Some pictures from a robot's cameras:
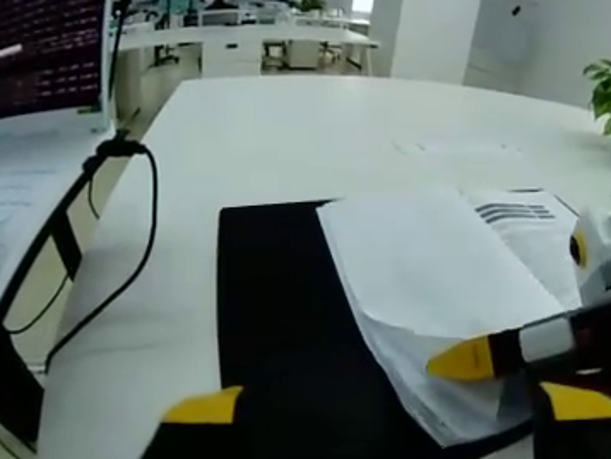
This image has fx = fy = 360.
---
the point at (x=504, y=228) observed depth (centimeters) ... 37.6
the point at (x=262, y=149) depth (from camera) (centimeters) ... 56.0
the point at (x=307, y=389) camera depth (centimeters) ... 23.4
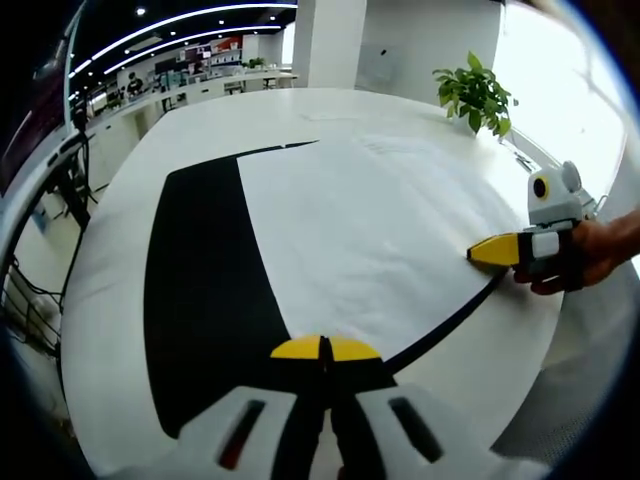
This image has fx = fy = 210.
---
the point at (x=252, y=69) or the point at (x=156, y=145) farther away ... point at (x=252, y=69)
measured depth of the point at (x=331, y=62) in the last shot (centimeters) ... 202.5
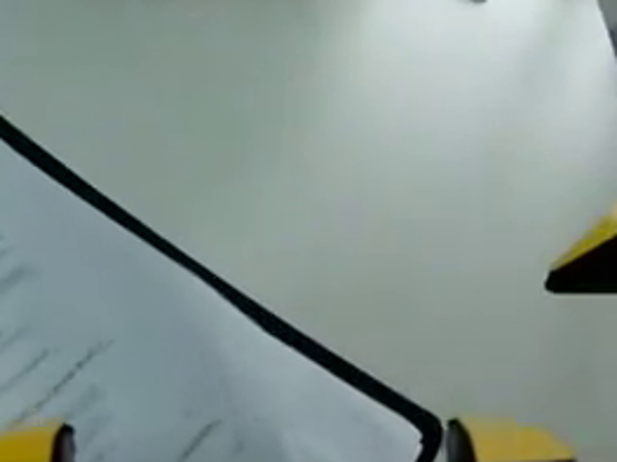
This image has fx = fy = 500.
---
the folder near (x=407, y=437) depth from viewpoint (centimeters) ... 16.9
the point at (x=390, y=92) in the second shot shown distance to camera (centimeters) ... 247.3
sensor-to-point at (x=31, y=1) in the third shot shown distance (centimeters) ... 39.3
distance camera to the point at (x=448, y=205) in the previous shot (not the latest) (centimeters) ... 22.0
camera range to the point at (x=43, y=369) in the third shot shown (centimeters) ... 15.5
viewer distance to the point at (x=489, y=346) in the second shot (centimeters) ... 11.7
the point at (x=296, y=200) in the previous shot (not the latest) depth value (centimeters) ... 21.0
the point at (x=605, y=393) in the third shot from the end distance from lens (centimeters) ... 15.8
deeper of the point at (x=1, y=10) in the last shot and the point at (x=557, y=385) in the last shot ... point at (x=1, y=10) in the last shot
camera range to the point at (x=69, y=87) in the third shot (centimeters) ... 29.7
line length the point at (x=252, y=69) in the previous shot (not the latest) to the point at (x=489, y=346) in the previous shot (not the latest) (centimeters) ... 577.0
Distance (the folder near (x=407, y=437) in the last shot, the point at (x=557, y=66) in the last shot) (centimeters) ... 56.5
